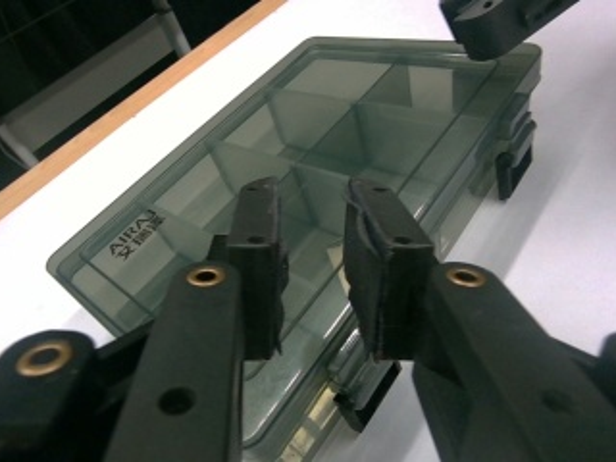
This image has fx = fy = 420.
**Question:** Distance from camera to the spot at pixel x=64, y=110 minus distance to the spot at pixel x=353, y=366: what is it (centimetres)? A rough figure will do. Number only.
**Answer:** 136

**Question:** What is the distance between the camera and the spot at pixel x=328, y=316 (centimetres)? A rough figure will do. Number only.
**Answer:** 12

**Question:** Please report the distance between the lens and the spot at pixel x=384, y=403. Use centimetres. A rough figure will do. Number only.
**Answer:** 15

